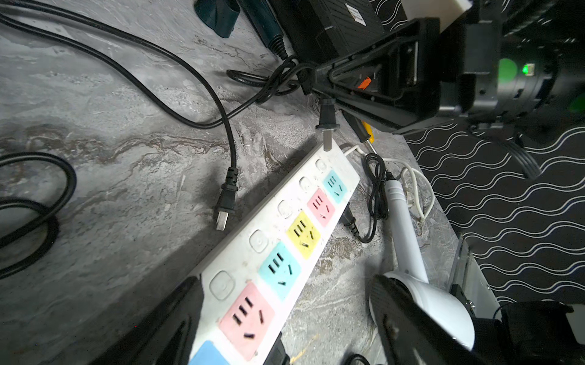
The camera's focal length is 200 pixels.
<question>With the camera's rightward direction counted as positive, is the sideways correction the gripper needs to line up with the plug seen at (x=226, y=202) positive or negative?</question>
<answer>negative</answer>
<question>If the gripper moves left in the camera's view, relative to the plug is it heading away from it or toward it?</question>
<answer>toward it</answer>
